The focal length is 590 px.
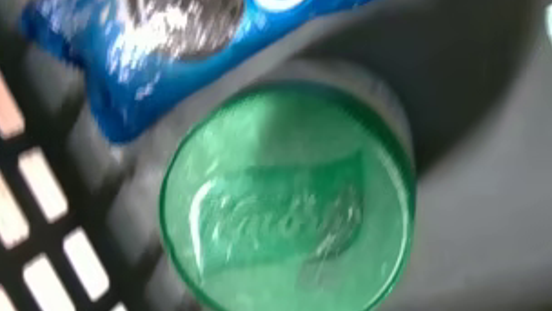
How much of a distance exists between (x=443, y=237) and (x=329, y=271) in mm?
91

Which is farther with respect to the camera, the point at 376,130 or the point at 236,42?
the point at 236,42

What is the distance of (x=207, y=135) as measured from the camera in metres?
0.146

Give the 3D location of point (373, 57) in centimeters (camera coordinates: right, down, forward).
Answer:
(3.5, -3.6, 21.5)

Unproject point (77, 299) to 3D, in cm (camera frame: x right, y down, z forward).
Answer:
(-7.5, 5.5, 22.5)

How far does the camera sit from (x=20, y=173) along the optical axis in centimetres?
22.2

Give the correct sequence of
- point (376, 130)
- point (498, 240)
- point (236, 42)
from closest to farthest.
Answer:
point (376, 130)
point (236, 42)
point (498, 240)

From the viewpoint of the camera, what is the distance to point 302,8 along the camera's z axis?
0.636ft

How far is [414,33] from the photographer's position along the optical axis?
0.209m

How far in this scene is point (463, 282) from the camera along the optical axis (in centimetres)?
22.6

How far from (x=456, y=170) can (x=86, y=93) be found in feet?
0.465

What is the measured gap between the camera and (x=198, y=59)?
0.202 metres

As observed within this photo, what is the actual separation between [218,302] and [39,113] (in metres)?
0.125

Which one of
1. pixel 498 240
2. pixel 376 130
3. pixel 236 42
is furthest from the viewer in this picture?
pixel 498 240

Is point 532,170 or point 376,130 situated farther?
point 532,170

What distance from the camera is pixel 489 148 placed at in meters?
0.213

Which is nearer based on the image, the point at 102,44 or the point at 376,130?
the point at 376,130

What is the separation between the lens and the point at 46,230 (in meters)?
0.223

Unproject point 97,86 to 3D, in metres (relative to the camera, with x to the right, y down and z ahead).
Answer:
(-0.065, -0.025, 0.219)

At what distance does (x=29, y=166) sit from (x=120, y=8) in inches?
2.87

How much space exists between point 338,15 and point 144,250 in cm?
12.7

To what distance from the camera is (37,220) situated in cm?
22.1

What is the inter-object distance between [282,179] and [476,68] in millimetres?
100
